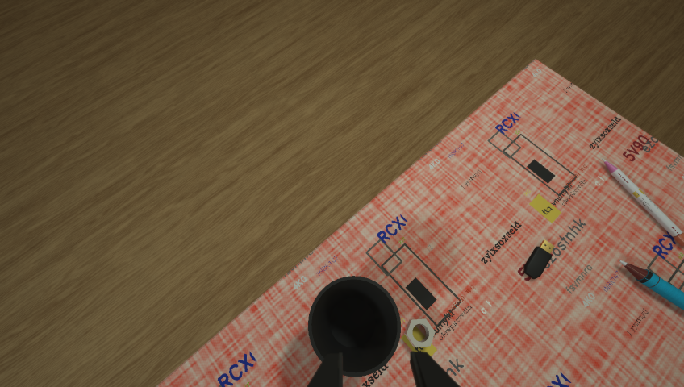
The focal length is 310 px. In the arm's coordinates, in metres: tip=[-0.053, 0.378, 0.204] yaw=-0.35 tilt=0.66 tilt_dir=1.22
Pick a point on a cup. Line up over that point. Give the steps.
Cup: at (355, 324)
Going straight down, the gripper lands at: (356, 330)
Offset right in the picture ≈ -0.001 m
Offset up in the picture ≈ 0.006 m
Picture right, in the arm's axes = (cos(yaw), sin(yaw)) = (cos(-0.35), sin(-0.35)) = (0.939, -0.343)
Picture up, in the arm's axes = (-sin(yaw), cos(yaw)) = (0.343, 0.939)
Move = offset right × picture right + offset up × picture up = -0.001 × (0.939, -0.343) + 0.006 × (0.343, 0.939) = (0.001, 0.006) m
Target = tip + move = (-0.053, 0.378) + (0.001, 0.006) = (-0.052, 0.384) m
Length of the move = √(0.001² + 0.006²) = 0.006 m
Lined up before moving (within 0.02 m)? 0.006 < 0.02, so yes
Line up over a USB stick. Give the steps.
USB stick: at (538, 260)
Going straight down, the gripper lands at: (356, 330)
Offset right in the picture ≈ 0.207 m
Offset up in the picture ≈ 0.067 m
Picture right, in the arm's axes = (cos(yaw), sin(yaw)) = (cos(-0.35), sin(-0.35)) = (0.939, -0.343)
Picture up, in the arm's axes = (-sin(yaw), cos(yaw)) = (0.343, 0.939)
Move = offset right × picture right + offset up × picture up = 0.207 × (0.939, -0.343) + 0.067 × (0.343, 0.939) = (0.217, -0.008) m
Target = tip + move = (-0.053, 0.378) + (0.217, -0.008) = (0.164, 0.370) m
Length of the move = √(0.217² + (-0.008)²) = 0.217 m
Lined up before moving (within 0.02 m)? 0.217 ≥ 0.02, so no
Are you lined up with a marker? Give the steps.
Marker: at (656, 285)
Going straight down, the gripper lands at: (356, 330)
Offset right in the picture ≈ 0.321 m
Offset up in the picture ≈ 0.037 m
Picture right, in the arm's axes = (cos(yaw), sin(yaw)) = (cos(-0.35), sin(-0.35)) = (0.939, -0.343)
Picture up, in the arm's axes = (-sin(yaw), cos(yaw)) = (0.343, 0.939)
Move = offset right × picture right + offset up × picture up = 0.321 × (0.939, -0.343) + 0.037 × (0.343, 0.939) = (0.314, -0.075) m
Target = tip + move = (-0.053, 0.378) + (0.314, -0.075) = (0.261, 0.303) m
Length of the move = √(0.314² + (-0.075)²) = 0.323 m
Lined up (within 0.02 m)? 0.323 ≥ 0.02, so no
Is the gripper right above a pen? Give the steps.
Pen: at (646, 203)
Going straight down, the gripper lands at: (356, 330)
Offset right in the picture ≈ 0.351 m
Offset up in the picture ≈ 0.130 m
Picture right, in the arm's axes = (cos(yaw), sin(yaw)) = (cos(-0.35), sin(-0.35)) = (0.939, -0.343)
Picture up, in the arm's axes = (-sin(yaw), cos(yaw)) = (0.343, 0.939)
Move = offset right × picture right + offset up × picture up = 0.351 × (0.939, -0.343) + 0.130 × (0.343, 0.939) = (0.374, 0.002) m
Target = tip + move = (-0.053, 0.378) + (0.374, 0.002) = (0.321, 0.380) m
Length of the move = √(0.374² + 0.002²) = 0.374 m
Lined up (within 0.02 m)? 0.374 ≥ 0.02, so no
